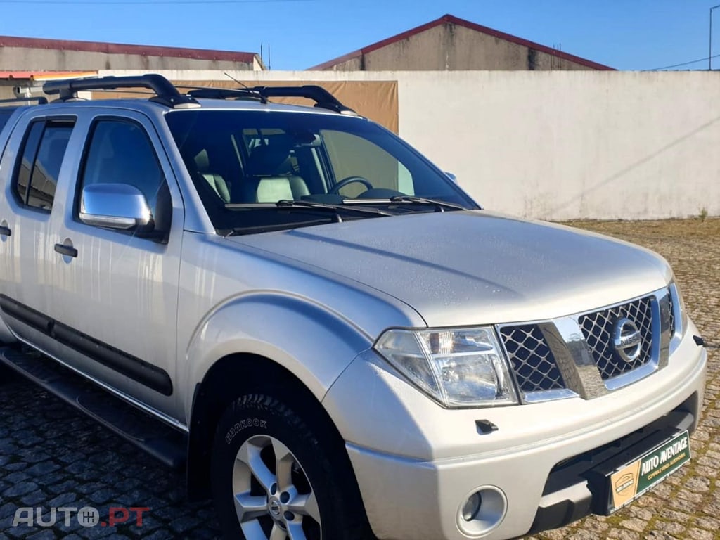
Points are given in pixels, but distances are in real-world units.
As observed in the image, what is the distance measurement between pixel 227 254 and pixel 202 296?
20 centimetres

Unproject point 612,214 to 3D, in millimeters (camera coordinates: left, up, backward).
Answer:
(-5522, 1206, -14445)

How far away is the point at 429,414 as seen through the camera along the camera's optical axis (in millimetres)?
1863

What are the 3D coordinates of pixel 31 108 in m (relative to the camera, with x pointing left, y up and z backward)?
(2.02, 1.00, -4.08)

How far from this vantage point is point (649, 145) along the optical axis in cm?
1423

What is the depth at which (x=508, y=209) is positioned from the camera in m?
14.2

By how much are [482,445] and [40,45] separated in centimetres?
1857

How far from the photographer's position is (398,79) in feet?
43.9

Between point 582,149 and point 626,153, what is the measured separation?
3.21ft

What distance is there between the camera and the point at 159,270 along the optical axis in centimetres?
272

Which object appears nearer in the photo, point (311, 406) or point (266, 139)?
point (311, 406)

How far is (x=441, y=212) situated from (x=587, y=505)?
1.58m

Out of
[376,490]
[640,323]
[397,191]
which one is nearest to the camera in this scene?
[376,490]

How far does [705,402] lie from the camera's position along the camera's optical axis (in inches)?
165

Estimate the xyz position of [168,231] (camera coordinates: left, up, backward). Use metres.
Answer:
(0.79, 0.16, -2.73)

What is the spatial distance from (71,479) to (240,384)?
59.6 inches

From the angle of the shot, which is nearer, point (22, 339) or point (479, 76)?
point (22, 339)

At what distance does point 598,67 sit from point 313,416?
62.1ft

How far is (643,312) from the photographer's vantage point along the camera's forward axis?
7.87 feet

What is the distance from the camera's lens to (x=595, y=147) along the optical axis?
1411 centimetres

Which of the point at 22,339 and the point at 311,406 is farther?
the point at 22,339

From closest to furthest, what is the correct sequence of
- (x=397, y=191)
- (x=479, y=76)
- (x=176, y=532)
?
(x=176, y=532)
(x=397, y=191)
(x=479, y=76)

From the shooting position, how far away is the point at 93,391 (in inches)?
138
